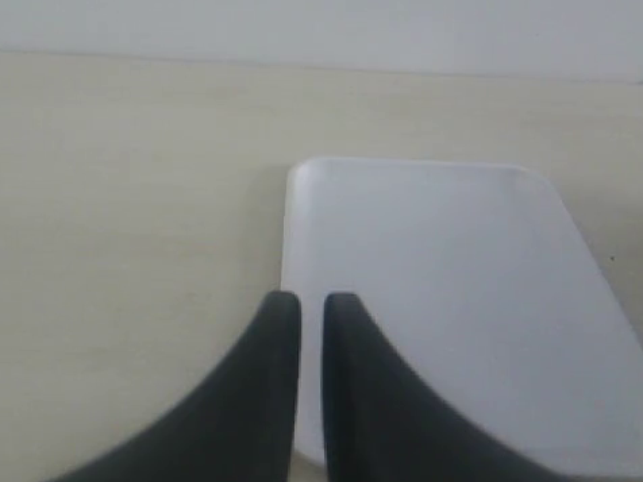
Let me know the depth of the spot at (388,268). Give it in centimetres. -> Its depth is about 43.2cm.
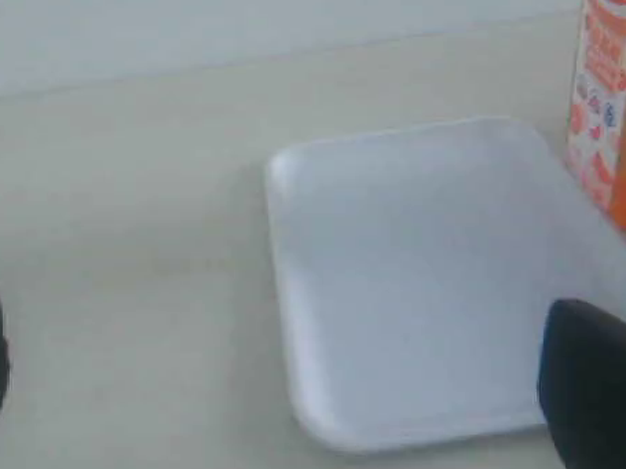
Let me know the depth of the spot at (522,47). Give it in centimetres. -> Its depth is about 63.4cm.
